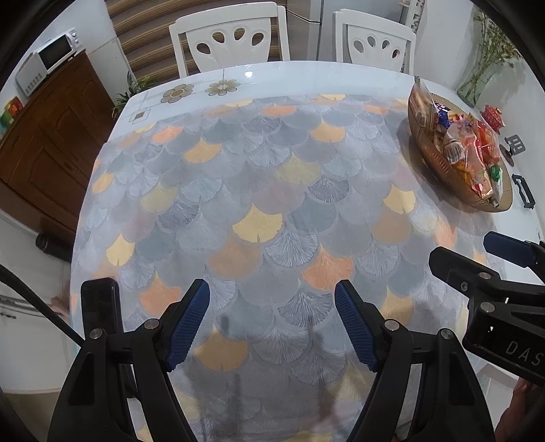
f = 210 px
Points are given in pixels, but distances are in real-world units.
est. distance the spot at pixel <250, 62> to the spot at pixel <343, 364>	0.763 meters
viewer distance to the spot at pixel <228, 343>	0.184 meters
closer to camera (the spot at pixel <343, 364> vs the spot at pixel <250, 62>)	the spot at pixel <343, 364>
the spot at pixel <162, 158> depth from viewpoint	0.277 meters
